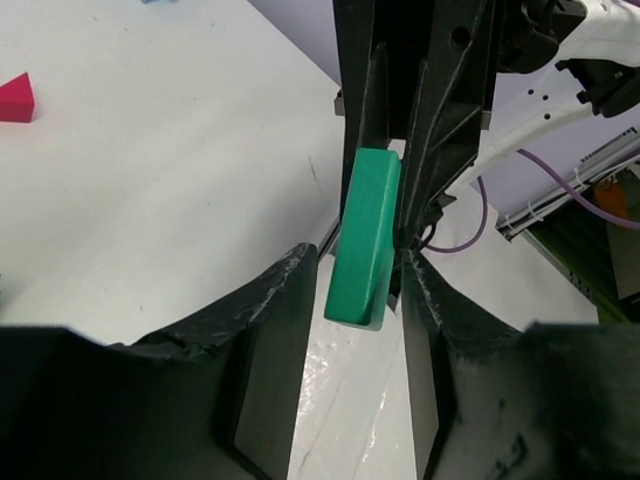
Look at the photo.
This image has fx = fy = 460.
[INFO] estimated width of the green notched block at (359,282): 0.7 inches.
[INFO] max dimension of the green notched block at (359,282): 2.4 inches.
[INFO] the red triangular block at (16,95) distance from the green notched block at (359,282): 17.8 inches.
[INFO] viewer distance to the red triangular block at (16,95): 16.9 inches.
